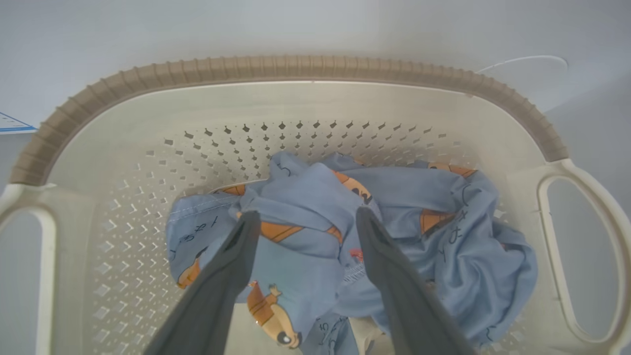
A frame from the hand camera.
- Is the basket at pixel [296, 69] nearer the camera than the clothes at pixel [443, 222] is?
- yes
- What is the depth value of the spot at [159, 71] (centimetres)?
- That's 11.6 cm.
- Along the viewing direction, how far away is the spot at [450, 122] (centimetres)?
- The depth is 15.2 cm.
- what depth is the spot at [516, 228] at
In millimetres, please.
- 152 mm.
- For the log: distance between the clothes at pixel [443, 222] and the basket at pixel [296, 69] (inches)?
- Approximately 5.0 in.
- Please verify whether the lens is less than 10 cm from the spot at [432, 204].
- no
